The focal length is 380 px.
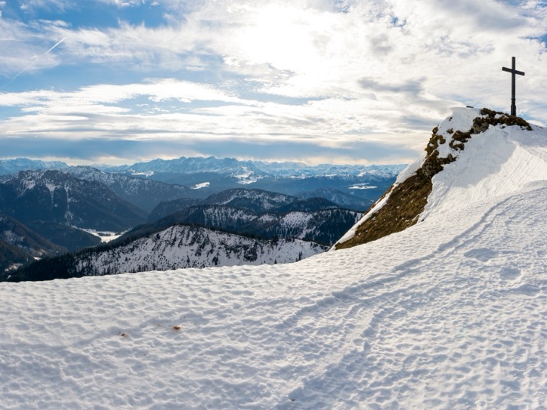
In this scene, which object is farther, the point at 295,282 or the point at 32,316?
the point at 295,282

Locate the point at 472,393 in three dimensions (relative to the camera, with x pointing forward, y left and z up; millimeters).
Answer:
(10259, -5044, -4835)

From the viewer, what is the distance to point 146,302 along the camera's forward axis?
14.3 meters

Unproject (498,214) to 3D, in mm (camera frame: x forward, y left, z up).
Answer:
(24451, -13490, -564)

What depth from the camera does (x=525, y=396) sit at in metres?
10.0

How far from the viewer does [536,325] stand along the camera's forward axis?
13.0 m

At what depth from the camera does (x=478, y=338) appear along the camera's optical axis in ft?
40.9

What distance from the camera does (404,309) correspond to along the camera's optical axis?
1453 centimetres

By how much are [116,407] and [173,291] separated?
6.33 meters

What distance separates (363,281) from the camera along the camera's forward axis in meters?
16.8

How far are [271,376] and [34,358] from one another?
713 cm

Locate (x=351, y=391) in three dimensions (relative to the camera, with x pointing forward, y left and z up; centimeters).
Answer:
(1043, -206, -504)

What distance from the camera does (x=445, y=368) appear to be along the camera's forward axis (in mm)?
11214

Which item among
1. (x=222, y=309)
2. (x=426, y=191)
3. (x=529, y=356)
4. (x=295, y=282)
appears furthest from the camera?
(x=426, y=191)

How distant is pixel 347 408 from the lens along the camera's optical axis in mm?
9817

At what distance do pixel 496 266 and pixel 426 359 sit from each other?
314 inches

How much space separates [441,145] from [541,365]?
41.4 meters

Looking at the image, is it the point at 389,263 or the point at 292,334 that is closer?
the point at 292,334

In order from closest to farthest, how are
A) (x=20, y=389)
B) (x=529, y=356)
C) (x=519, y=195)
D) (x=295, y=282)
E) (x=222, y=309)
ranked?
(x=20, y=389)
(x=529, y=356)
(x=222, y=309)
(x=295, y=282)
(x=519, y=195)

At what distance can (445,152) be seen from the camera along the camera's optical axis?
46.9 metres

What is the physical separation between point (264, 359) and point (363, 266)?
887 centimetres

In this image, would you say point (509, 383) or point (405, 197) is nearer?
point (509, 383)

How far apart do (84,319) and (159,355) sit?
140 inches
